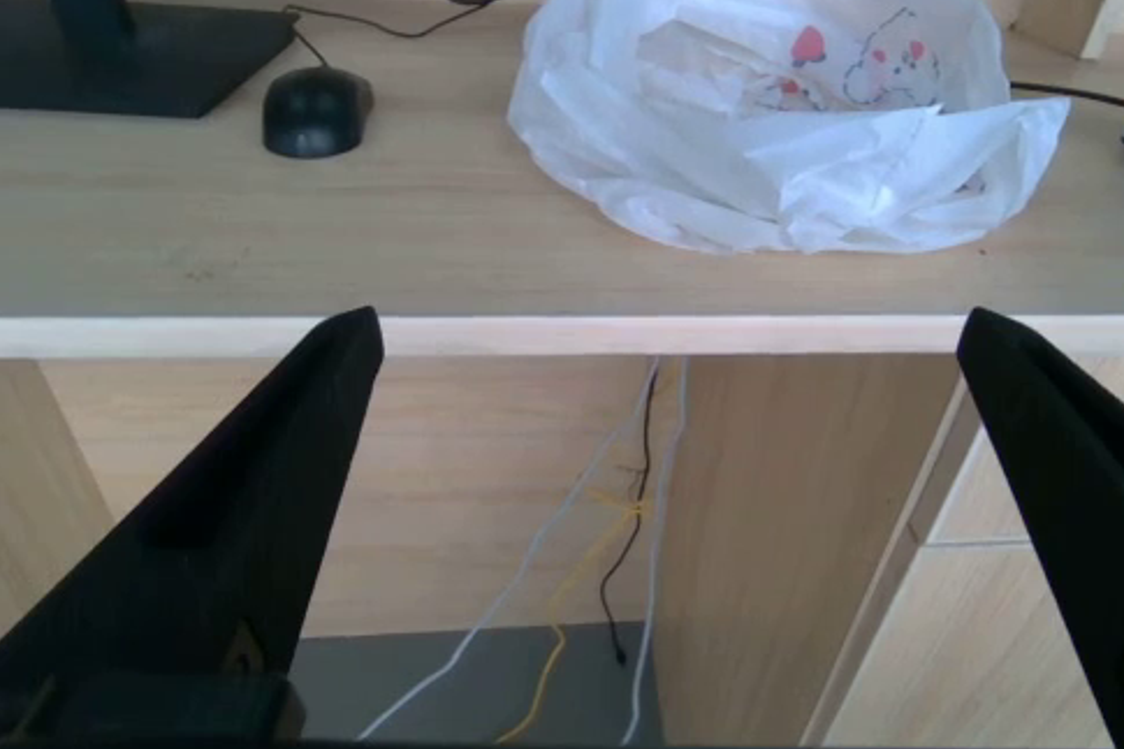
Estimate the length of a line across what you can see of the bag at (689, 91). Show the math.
True size ≈ 24.0 cm
Opposite edges: (515, 91), (1009, 91)
Size in pixels = 1009 − 515 = 494 px
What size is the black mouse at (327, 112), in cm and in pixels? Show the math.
True size ≈ 5.4 cm
Opposite edges: (263, 112), (369, 112)
Size in pixels = 369 − 263 = 106 px
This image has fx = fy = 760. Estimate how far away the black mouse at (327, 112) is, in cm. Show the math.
Depth = focal length × true size ÷ size in pixels = 760 × 5.4 ÷ 106 = 38.7 cm
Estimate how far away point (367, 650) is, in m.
1.147
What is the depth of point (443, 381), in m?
0.897
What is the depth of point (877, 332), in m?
0.303
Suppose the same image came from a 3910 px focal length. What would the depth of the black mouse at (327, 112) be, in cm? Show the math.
Depth = focal length × true size ÷ size in pixels = 3910 × 5.4 ÷ 106 = 199.2 cm
